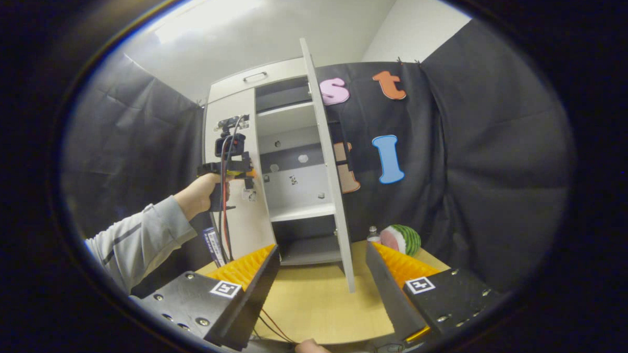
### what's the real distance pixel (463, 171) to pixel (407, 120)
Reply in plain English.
Approximately 500 millimeters.

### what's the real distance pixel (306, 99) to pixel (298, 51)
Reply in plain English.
Approximately 1804 millimeters.

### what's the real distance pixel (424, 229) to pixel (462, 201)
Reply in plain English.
Approximately 348 millimeters.

